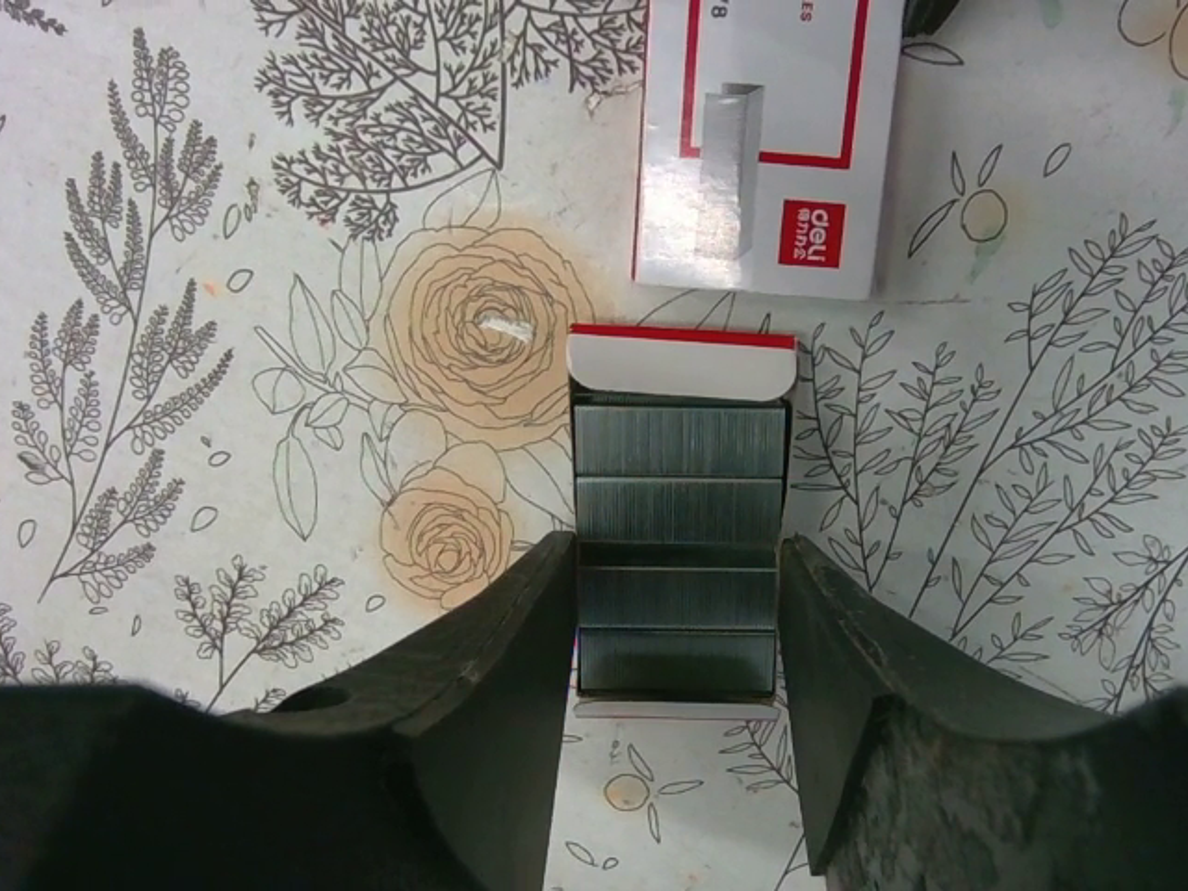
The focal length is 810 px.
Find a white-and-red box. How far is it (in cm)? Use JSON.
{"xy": [769, 69], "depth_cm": 12.1}
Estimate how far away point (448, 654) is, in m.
0.088
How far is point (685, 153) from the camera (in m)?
0.124
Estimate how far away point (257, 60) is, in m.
0.134
